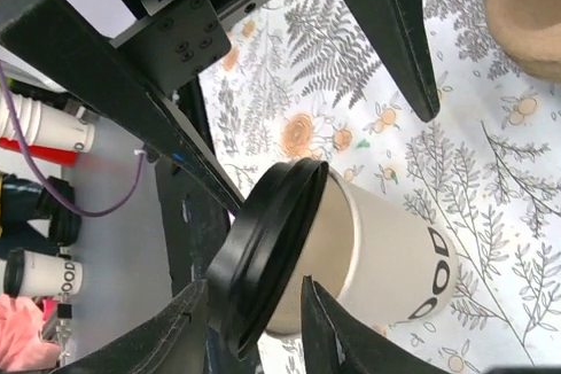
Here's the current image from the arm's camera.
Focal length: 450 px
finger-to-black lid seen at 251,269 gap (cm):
1.8
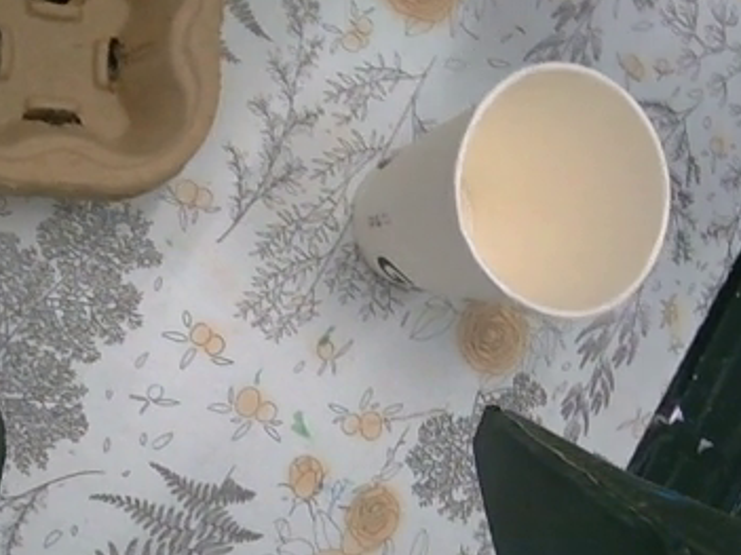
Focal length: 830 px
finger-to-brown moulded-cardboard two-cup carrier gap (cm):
22.2
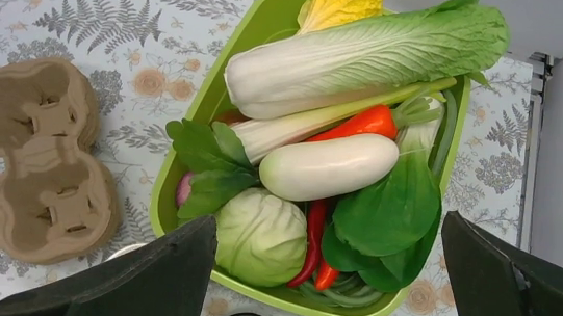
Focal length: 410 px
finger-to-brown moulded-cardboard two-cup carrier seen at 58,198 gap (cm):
41.5
